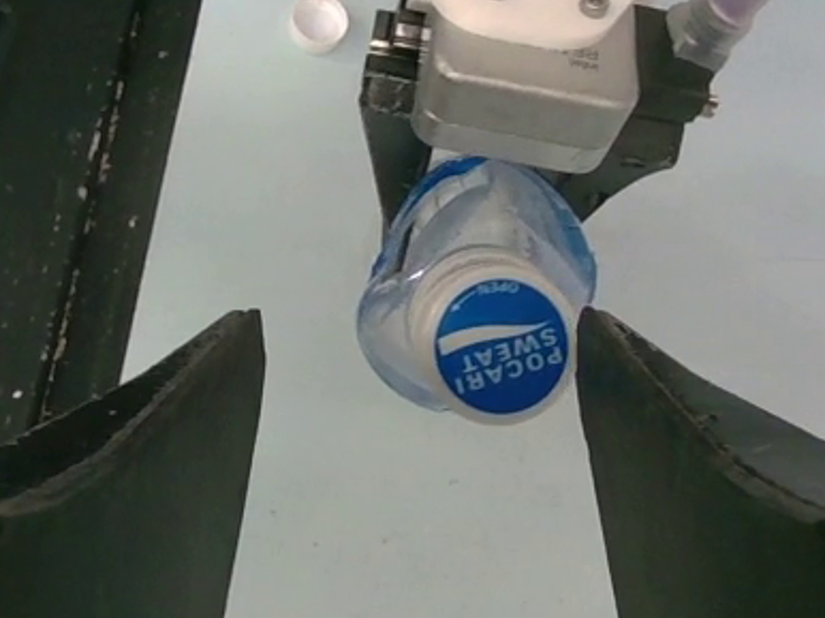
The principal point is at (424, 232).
<question>Could you estimate the x, y, z coordinates of the blue label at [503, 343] relative to the camera? I'd like them in cm, and the axes are x right, y down, z forward.</question>
<answer>(1.4, 2.0, 14.7)</answer>
<question>In cm, what are the coordinates of the blue-labelled bottle in a camera-aligned frame (x right, y down, z forward) whose origin is the gripper's fingertip point?</question>
<answer>(1.1, -0.6, -0.2)</answer>
